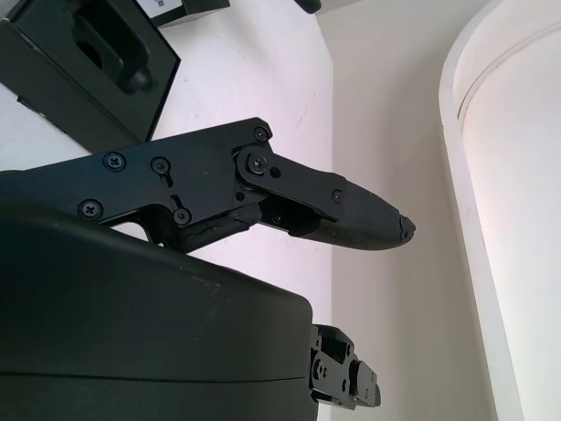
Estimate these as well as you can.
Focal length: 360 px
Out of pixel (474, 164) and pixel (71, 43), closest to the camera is pixel (71, 43).
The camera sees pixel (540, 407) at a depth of twenty-two inches.
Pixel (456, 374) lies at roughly twenty-three inches from the camera.
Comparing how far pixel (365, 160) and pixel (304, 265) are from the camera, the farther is pixel (365, 160).
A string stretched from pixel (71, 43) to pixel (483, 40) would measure thirty-three inches.
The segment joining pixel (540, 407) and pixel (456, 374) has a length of five inches.
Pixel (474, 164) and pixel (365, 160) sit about nine inches from each other.
